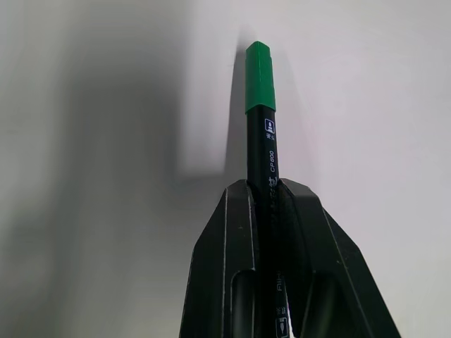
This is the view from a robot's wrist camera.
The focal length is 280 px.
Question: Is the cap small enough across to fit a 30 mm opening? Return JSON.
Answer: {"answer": true}

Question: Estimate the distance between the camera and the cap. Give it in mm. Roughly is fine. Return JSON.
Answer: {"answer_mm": 107}

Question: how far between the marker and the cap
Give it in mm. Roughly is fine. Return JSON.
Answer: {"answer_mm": 41}

